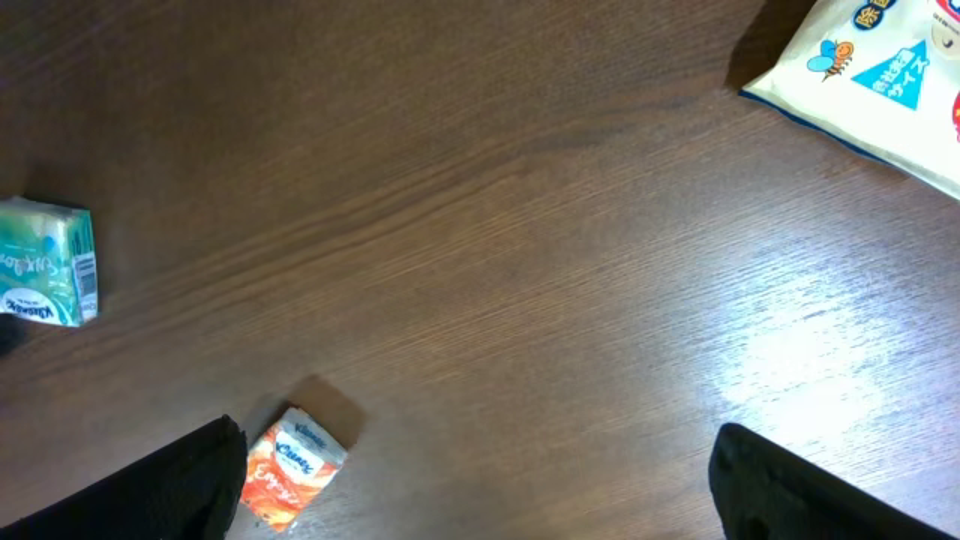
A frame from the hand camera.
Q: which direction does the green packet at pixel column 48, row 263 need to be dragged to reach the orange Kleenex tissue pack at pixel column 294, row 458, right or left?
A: Right
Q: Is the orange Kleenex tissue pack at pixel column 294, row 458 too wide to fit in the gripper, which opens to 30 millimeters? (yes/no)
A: Yes
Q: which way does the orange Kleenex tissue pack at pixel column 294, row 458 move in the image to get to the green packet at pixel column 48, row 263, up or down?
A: Up
